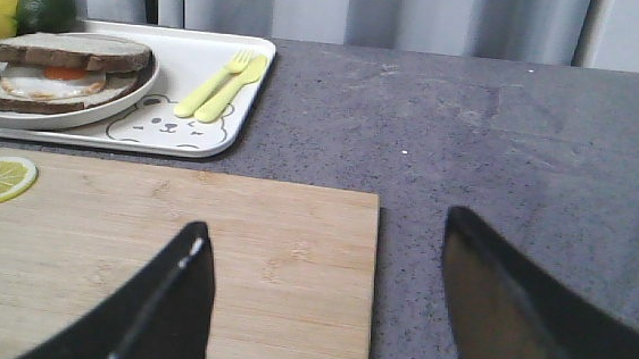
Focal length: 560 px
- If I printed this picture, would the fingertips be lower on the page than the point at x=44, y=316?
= no
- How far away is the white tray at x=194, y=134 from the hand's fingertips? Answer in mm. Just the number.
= 442
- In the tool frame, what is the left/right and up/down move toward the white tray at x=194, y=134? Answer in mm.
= left by 128 and down by 147
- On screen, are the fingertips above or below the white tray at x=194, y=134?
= below
